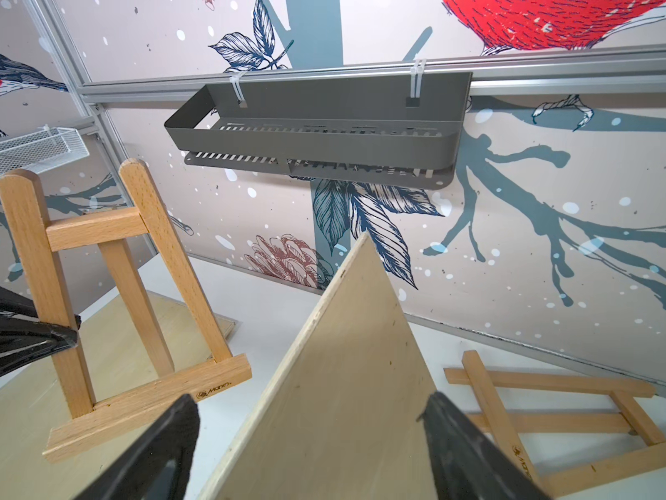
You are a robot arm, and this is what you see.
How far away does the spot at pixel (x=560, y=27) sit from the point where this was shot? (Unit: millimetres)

327

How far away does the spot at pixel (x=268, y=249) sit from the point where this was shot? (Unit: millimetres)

702

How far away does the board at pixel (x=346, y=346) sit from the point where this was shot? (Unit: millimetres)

208

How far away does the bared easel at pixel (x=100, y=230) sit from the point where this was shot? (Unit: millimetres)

209

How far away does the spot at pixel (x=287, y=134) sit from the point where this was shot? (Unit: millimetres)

319

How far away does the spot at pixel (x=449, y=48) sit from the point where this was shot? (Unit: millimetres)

372

